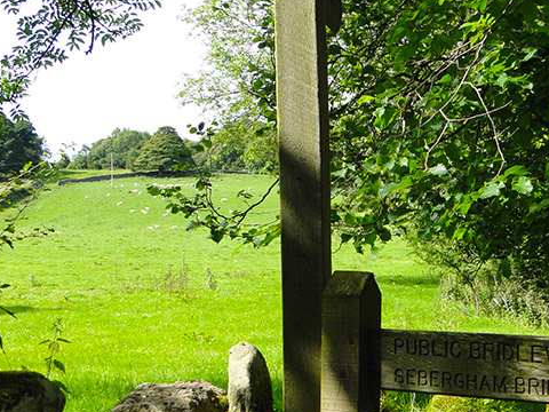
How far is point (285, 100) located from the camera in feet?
7.07

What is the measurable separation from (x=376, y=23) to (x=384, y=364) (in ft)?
16.9

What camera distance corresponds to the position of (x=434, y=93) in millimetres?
4040

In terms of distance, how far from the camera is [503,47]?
4624 millimetres

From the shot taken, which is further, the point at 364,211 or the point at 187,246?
the point at 187,246

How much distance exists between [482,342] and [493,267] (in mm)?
10457

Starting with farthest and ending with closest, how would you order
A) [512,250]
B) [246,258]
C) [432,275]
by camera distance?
[246,258]
[432,275]
[512,250]

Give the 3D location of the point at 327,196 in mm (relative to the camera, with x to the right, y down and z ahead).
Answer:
(190, -34, 2142)

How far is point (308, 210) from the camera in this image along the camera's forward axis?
2.11 meters

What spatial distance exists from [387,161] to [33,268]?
25.9 m

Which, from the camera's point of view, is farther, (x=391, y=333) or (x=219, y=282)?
(x=219, y=282)

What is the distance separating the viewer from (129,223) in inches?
1780

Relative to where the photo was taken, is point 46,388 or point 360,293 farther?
point 46,388

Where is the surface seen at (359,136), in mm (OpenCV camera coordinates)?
(760, -615, 5348)

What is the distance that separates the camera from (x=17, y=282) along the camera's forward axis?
22.6 metres

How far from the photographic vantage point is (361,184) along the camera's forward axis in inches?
176

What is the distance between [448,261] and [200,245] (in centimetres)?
2520

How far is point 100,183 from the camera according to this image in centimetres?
6208

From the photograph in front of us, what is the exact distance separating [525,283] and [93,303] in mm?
11574

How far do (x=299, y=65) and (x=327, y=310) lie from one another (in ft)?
2.81

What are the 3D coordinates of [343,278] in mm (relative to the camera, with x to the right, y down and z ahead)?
(239, 250, 2065)

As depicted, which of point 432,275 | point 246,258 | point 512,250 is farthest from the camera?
point 246,258

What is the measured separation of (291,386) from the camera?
2.13 m
